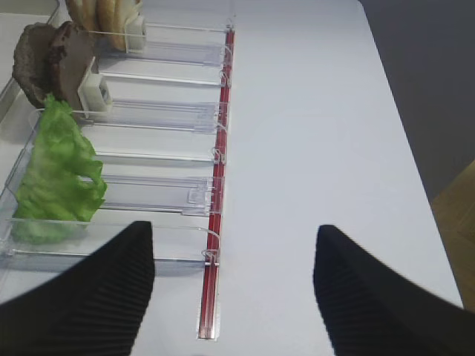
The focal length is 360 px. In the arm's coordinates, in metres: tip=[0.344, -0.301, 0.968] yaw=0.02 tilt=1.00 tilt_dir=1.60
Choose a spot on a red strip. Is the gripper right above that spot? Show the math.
Red strip: pixel (210, 283)
Going straight down, the gripper lands at: (236, 342)
Gap right in the image ~ -0.021 m
Gap up in the image ~ 0.042 m
Image right, in the arm's axes = (cos(yaw), sin(yaw)) = (cos(0.02), sin(0.02)) = (1.000, 0.020)
Image up, in the arm's axes = (-sin(yaw), cos(yaw)) = (-0.020, 1.000)
Move = gap right * image right + gap up * image up = -0.021 * (1.000, 0.020) + 0.042 * (-0.020, 1.000) = (-0.022, 0.042) m
Target = tip + move = (0.344, -0.301) + (-0.022, 0.042) = (0.322, -0.259) m
Distance to move = sqrt((-0.022)**2 + 0.042**2) = 0.047 m
Lined up (within 0.02 m)? 0.047 >= 0.02, so no
